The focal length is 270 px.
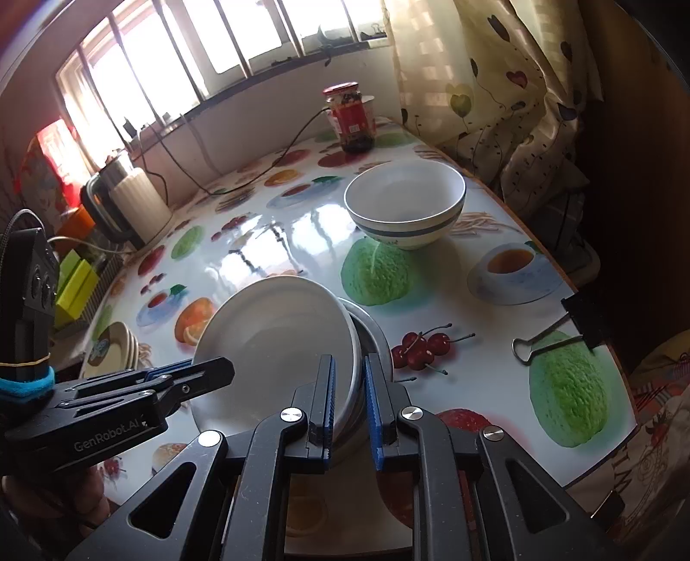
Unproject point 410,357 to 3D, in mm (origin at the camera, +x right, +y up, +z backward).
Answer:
(49, -47, -186)

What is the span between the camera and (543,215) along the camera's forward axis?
18.96 inches

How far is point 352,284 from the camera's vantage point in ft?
0.810

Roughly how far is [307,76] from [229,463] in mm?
718

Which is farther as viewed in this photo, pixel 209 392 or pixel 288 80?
pixel 288 80

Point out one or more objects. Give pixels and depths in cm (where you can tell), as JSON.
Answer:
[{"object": "steel bowl", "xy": [375, 337], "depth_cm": 15.1}, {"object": "binder clip", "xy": [561, 332], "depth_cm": 15.3}, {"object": "kettle", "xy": [125, 203], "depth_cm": 40.5}, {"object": "curtain", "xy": [496, 86]}]

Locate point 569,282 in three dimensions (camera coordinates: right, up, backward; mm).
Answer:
(203, 10, -174)

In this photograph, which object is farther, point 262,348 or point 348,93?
point 348,93

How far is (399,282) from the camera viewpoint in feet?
0.763

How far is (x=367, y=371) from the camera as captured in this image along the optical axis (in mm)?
107

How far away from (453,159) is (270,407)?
57.7 cm

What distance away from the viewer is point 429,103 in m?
0.436

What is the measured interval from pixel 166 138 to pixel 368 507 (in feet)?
2.791

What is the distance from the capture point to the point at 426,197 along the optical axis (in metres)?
0.244

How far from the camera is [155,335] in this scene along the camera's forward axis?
292 mm

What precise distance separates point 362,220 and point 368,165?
0.249 m

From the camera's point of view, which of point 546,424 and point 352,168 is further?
point 352,168

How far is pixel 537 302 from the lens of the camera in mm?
176
